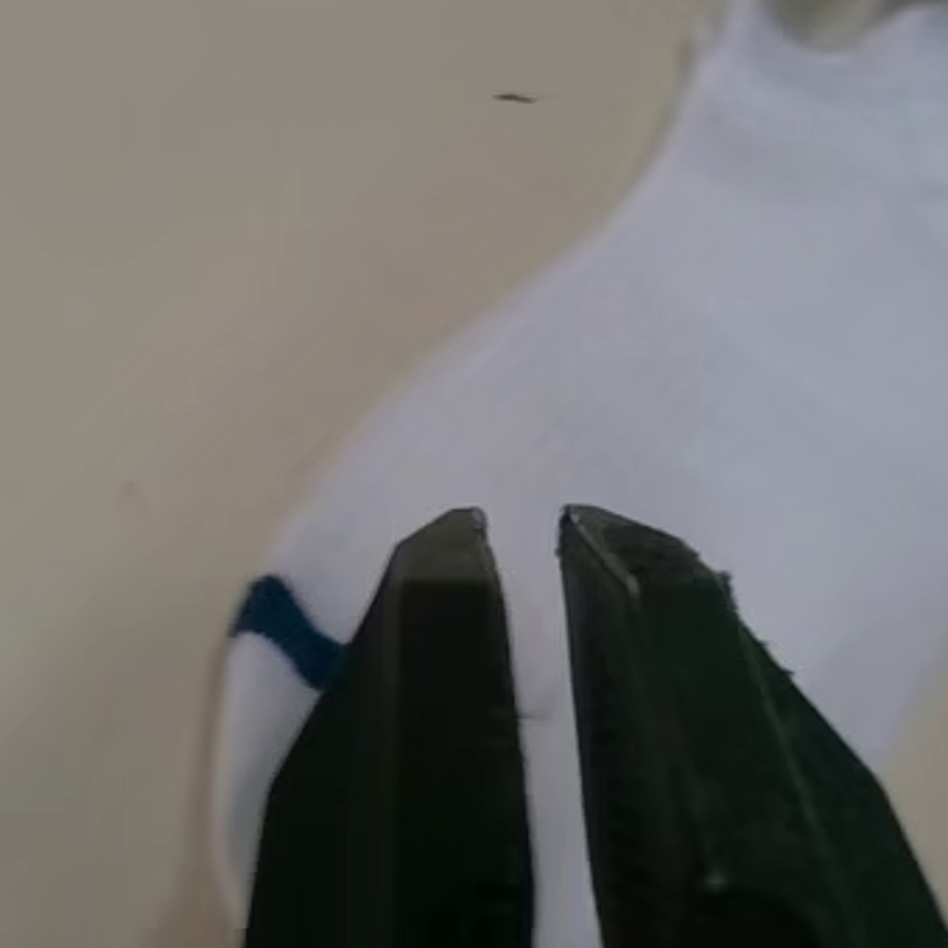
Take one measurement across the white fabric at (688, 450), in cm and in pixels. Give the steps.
Actual size ~ 8.2 cm
Endpoints: (514, 296), (935, 669)
Size in the image = sqrt((935 - 514)**2 + (669 - 296)**2) = 562 px
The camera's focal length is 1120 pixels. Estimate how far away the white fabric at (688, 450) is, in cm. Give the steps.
Depth = focal length * actual size / size in the image = 1120 * 8.2 / 562 = 16.3 cm
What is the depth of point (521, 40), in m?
0.229
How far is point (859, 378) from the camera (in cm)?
17.7
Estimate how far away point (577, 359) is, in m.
0.172
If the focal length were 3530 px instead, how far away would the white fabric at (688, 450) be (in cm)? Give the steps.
Depth = focal length * actual size / size in the image = 3530 * 8.2 / 562 = 51.5 cm
